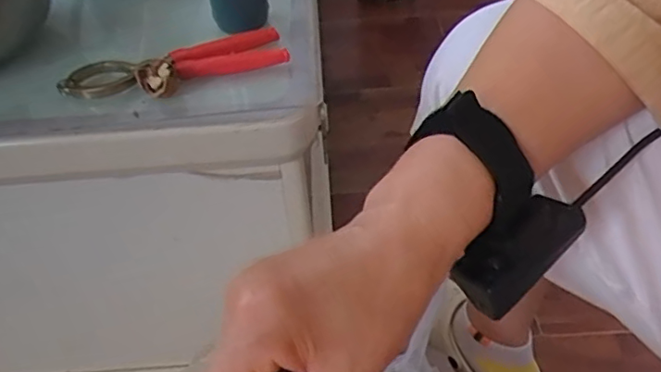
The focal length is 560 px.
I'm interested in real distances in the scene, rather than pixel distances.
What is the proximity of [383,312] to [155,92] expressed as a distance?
0.803ft

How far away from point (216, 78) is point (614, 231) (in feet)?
0.956

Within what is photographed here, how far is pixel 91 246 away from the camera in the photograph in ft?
1.972

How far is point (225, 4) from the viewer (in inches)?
17.56

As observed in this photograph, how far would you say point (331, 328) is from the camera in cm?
22.0

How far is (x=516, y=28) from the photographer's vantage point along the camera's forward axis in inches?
12.07

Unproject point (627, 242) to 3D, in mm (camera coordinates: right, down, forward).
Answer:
(186, 36, 351)

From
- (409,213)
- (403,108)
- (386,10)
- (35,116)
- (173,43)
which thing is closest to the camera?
(409,213)

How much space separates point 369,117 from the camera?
3.748 ft

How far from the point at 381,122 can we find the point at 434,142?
86.8 centimetres

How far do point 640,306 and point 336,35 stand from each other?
106.4 cm

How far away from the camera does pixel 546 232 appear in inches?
11.10

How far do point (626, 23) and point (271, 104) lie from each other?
0.220m

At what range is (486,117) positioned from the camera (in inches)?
10.47

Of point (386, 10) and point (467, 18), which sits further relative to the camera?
point (386, 10)

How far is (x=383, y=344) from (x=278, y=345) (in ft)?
0.148

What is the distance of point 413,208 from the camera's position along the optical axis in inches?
9.91

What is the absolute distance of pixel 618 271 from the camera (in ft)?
1.214

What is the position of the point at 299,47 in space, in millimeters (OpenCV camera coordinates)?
(-25, -110, 444)

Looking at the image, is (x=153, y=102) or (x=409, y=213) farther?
(x=153, y=102)

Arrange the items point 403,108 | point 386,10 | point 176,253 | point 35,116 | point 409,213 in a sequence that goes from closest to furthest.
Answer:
point 409,213
point 35,116
point 176,253
point 403,108
point 386,10

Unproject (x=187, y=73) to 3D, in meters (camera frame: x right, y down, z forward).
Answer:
(-0.105, -0.082, 0.411)

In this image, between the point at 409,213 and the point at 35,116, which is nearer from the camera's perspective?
the point at 409,213
